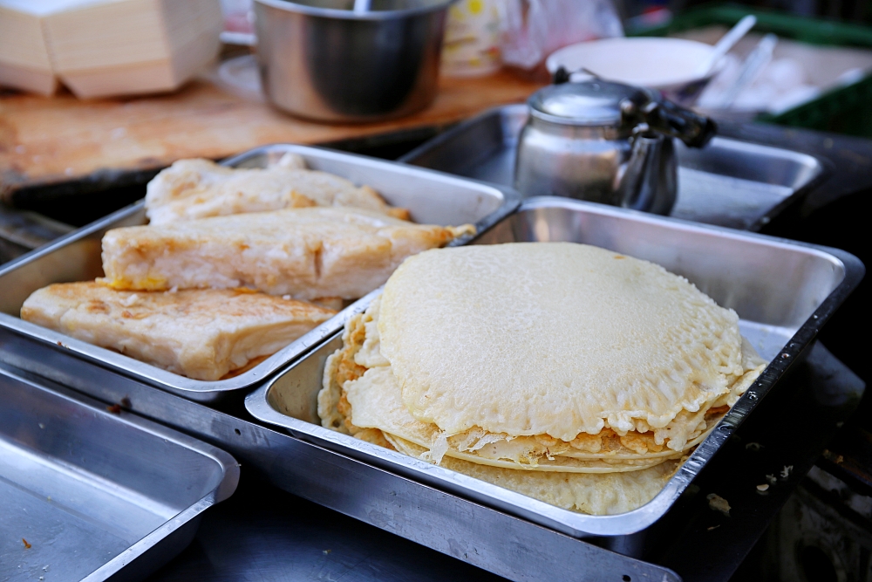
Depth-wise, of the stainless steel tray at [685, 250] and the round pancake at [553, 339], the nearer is the round pancake.
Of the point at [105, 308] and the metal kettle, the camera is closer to the point at [105, 308].
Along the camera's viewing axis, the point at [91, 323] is 67.9cm out.
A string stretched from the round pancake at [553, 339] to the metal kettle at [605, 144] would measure 25.7cm.
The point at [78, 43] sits 105.3cm from the camera.
